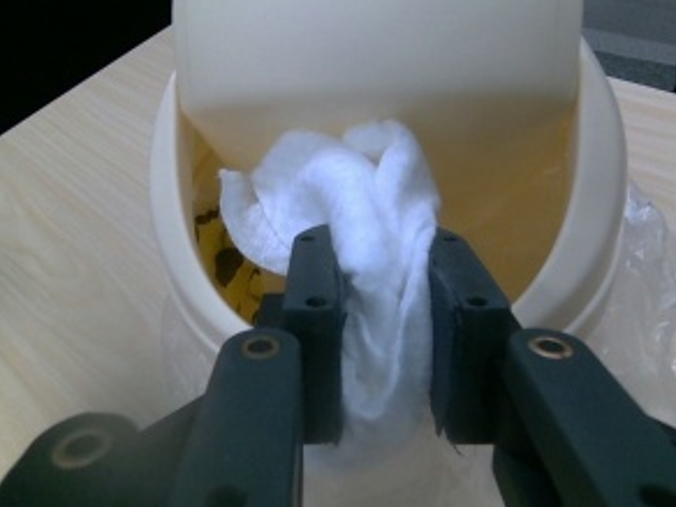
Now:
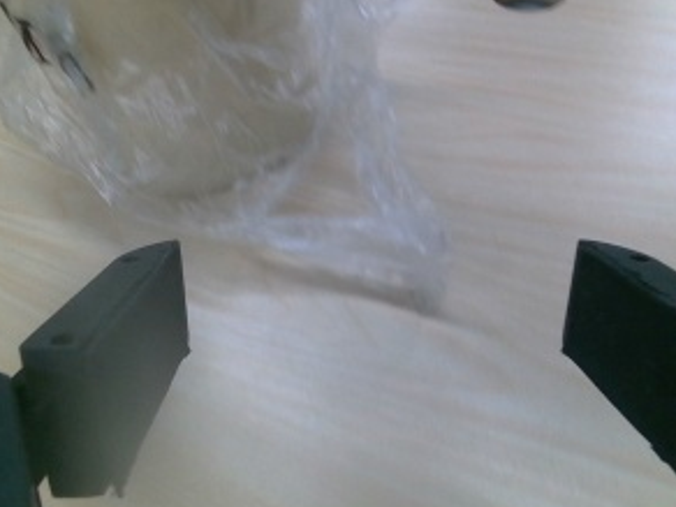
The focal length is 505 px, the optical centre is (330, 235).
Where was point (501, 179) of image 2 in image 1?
out of view
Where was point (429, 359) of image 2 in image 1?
out of view
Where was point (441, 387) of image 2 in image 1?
out of view
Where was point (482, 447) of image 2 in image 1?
out of view
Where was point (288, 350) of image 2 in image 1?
out of view
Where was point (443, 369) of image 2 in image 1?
out of view
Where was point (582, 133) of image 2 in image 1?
out of view
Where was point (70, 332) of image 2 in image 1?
on the gripper
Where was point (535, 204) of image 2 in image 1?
out of view
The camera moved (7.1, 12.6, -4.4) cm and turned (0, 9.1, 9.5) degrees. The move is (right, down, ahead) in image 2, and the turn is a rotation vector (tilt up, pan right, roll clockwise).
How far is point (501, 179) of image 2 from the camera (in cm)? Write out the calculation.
In image 1: out of view, so can't triangulate
Estimated depth ≈ 25.4 cm
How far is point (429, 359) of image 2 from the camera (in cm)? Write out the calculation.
In image 1: out of view, so can't triangulate
Estimated depth ≈ 20.4 cm
